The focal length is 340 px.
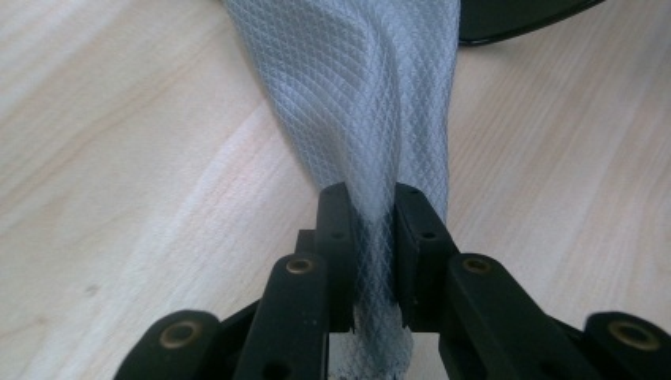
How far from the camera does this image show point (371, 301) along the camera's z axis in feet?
0.283

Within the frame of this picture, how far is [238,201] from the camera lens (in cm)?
11.7

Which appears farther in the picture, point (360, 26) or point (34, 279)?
point (34, 279)

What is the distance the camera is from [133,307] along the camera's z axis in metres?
0.107

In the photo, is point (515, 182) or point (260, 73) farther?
point (515, 182)

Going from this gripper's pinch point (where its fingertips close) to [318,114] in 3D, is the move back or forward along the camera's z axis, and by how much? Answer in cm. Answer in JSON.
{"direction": "back", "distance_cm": 2.0}

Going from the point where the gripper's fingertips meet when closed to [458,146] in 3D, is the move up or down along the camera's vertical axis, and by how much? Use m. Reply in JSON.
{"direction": "up", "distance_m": 0.024}

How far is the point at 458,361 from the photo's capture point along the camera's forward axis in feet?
0.205

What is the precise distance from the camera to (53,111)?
4.48 inches

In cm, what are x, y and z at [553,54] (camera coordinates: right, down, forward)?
(9.3, -5.8, 14.5)

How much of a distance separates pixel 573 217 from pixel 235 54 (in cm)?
14.3

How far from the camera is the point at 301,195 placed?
120mm

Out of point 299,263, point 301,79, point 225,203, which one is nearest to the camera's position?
point 299,263

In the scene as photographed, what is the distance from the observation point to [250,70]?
12.6 cm

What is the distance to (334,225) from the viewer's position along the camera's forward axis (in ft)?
0.244

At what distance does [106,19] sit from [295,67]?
8.0 centimetres

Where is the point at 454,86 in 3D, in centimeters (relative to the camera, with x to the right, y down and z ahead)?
(4.7, -4.1, 13.6)

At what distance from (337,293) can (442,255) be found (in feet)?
0.074

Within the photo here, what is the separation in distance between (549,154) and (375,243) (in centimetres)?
9.6

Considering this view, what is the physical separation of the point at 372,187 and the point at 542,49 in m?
0.116

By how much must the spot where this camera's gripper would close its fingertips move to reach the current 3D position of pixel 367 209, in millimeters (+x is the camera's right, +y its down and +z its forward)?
(-2, -3, -29)

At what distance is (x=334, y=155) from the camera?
95 mm

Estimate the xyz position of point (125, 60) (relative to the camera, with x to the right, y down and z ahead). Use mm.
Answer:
(-74, -46, 120)

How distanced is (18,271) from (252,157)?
3.10 inches

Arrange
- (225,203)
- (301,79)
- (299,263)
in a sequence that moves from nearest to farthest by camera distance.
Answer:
1. (299,263)
2. (301,79)
3. (225,203)

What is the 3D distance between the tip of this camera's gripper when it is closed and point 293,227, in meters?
0.025

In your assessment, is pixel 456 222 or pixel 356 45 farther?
pixel 456 222
